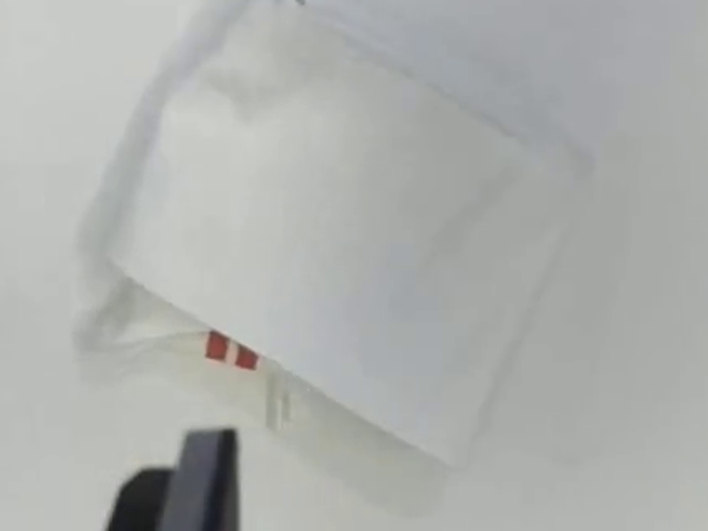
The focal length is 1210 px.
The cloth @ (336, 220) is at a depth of 51.5 cm.
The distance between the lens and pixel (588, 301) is 52.1 cm.
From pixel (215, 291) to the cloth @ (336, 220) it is 6.1 cm.
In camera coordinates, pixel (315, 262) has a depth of 51.8 cm.
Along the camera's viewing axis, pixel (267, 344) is 52.3 cm out.
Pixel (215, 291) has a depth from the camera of 52.4 cm.
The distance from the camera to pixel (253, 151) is 51.3 cm.
